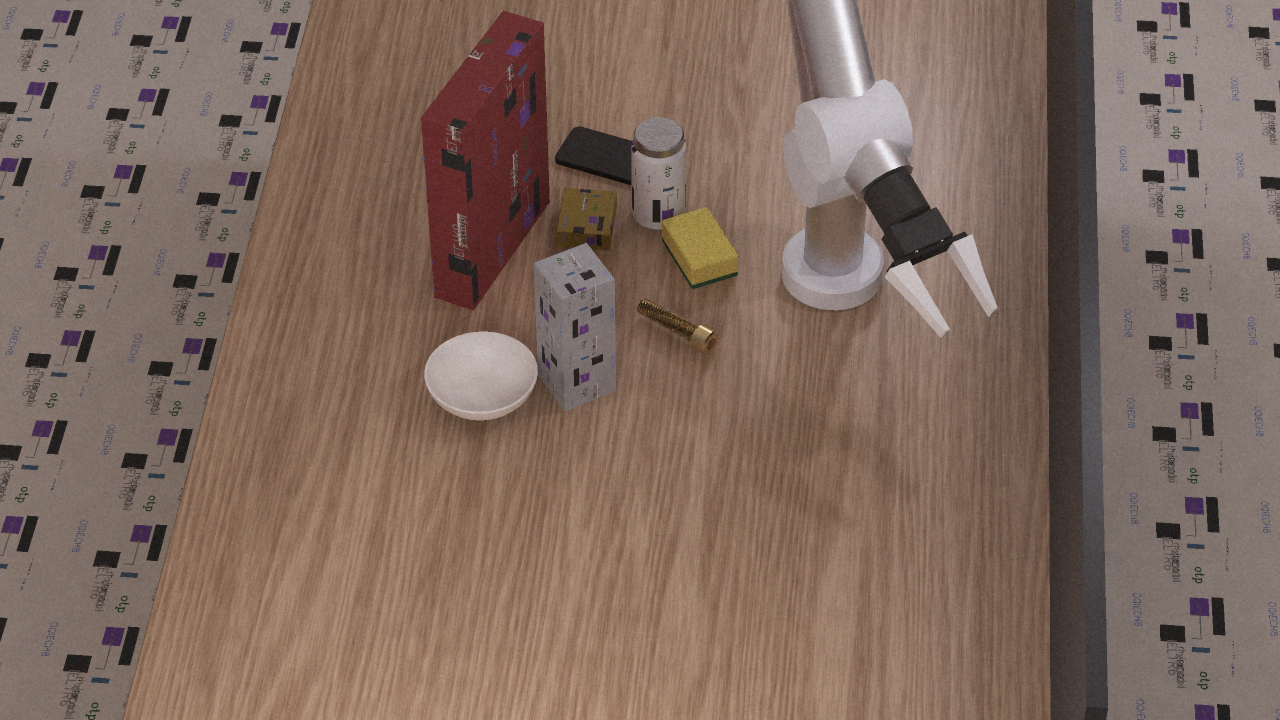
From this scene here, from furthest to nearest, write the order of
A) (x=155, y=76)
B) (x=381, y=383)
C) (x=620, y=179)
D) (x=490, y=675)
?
(x=155, y=76)
(x=620, y=179)
(x=381, y=383)
(x=490, y=675)

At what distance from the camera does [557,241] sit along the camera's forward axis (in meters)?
3.584

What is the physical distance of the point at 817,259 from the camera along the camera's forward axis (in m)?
3.494

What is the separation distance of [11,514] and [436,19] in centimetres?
102.0

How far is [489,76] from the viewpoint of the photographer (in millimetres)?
3372

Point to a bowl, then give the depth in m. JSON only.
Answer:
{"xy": [481, 375], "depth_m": 3.437}

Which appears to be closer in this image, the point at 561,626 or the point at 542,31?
the point at 561,626

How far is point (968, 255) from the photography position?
3.218 m

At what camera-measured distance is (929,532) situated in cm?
327.5

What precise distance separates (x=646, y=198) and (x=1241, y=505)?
3.969 ft

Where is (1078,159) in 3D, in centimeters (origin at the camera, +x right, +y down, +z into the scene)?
(47.7, -21.8, 321.7)

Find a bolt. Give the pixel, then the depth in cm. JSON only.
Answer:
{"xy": [680, 326], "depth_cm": 346.6}

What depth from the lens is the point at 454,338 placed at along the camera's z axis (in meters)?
3.429

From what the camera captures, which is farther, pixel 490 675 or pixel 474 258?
pixel 474 258

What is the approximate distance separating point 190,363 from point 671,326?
1.269 metres

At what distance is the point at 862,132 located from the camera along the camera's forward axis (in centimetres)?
321.9

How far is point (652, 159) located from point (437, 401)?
41.0cm

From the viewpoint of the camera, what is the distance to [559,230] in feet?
11.724

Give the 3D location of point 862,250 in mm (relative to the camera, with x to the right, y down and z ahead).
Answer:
(264, -130, 3507)
